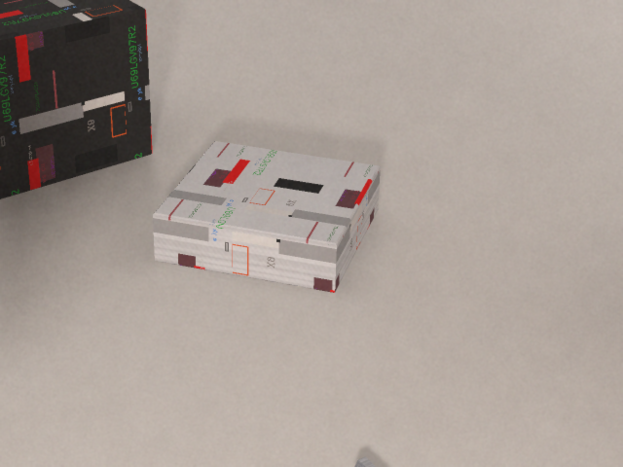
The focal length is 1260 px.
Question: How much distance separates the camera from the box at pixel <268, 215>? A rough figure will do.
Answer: Close to 55 cm.

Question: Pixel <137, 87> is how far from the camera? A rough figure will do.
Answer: Maybe 63 cm.

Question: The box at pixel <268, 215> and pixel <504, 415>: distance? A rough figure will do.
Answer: About 14 cm.

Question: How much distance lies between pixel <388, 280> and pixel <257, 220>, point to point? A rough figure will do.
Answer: Estimated: 6 cm.

